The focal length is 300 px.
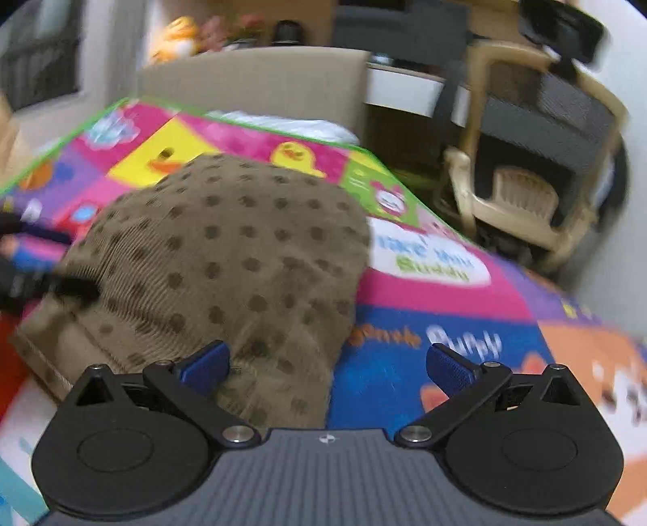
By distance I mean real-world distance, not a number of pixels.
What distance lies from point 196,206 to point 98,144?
390mm

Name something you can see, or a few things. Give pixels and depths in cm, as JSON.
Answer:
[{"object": "garment", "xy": [242, 263], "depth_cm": 15.5}, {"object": "mat", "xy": [445, 323], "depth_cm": 21.0}]

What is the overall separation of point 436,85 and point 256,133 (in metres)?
0.75

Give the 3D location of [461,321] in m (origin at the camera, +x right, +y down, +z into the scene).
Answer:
(0.102, 0.035, 0.214)

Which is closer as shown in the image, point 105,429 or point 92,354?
point 105,429

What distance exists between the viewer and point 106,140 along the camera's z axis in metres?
0.36

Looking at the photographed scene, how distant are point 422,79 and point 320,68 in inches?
15.58

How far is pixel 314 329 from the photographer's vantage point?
6.32 inches

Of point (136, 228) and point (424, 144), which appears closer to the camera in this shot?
point (136, 228)

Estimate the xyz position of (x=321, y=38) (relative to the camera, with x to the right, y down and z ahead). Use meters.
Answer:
(-0.042, -1.342, 1.317)

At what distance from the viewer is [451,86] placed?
613 mm

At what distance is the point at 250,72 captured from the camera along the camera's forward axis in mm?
1076

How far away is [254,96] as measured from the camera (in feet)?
3.67

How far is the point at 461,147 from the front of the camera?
0.72 metres

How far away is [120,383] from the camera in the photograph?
0.07 meters

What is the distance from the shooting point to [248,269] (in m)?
0.15

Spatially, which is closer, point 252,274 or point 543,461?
point 543,461

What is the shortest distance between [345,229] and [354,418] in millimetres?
121
